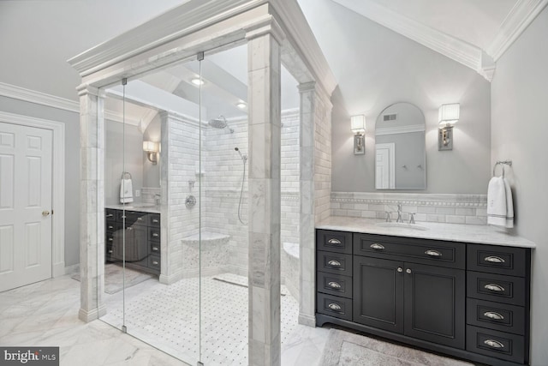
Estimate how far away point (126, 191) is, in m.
2.39
